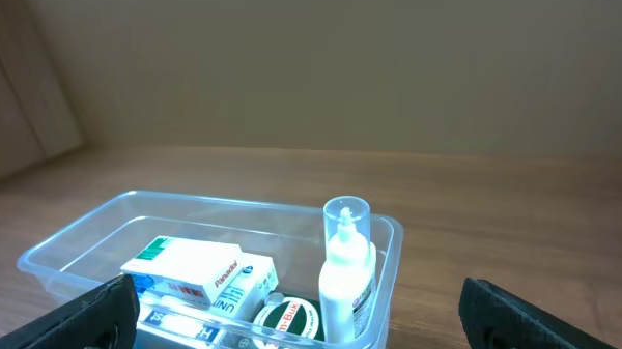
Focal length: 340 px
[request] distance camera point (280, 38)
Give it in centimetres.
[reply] Around 61.0 centimetres.
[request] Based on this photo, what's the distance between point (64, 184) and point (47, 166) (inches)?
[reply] Around 7.4 inches.
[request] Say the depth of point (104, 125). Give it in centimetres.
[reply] Around 90.8 centimetres.
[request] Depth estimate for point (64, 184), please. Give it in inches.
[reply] Around 27.6 inches.
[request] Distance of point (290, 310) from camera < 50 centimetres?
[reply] Yes.
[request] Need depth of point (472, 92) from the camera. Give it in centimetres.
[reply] Around 54.1 centimetres.
